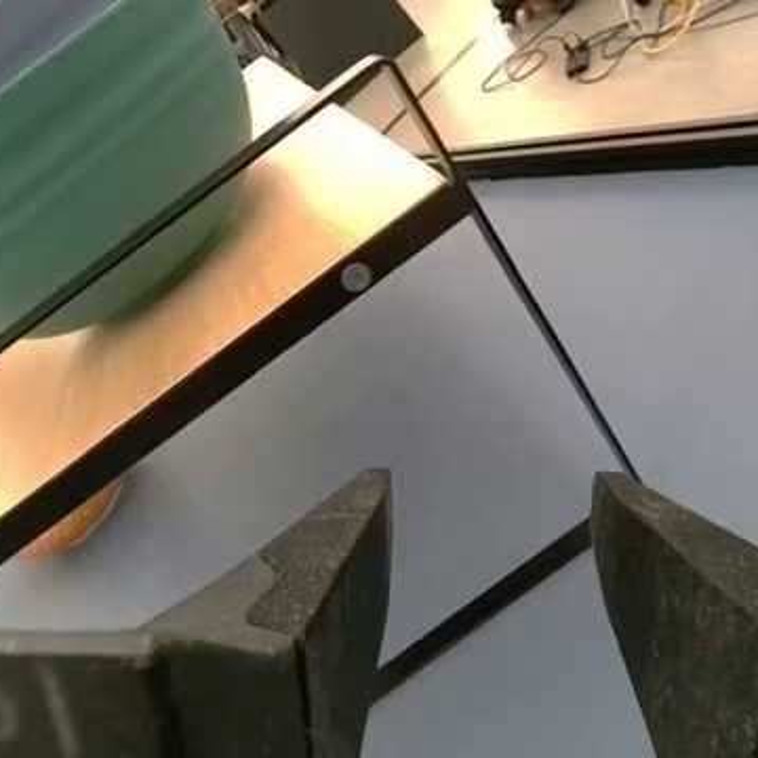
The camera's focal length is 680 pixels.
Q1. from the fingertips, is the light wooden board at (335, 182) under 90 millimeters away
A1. No.

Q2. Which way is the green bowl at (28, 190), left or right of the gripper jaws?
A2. left

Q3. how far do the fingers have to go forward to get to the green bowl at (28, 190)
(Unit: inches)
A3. 3.5

